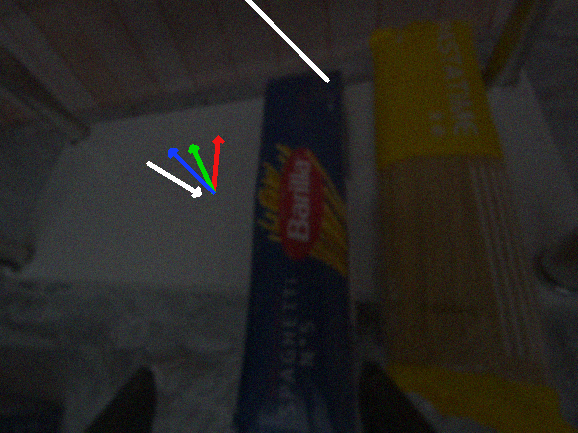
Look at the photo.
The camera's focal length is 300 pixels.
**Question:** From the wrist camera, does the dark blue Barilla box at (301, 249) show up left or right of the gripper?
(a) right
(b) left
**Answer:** (a) right

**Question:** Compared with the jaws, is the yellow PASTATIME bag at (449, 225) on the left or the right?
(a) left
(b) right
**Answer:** (b) right

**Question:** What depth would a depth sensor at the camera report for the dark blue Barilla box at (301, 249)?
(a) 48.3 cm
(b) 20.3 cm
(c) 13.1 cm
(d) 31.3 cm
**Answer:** (b) 20.3 cm

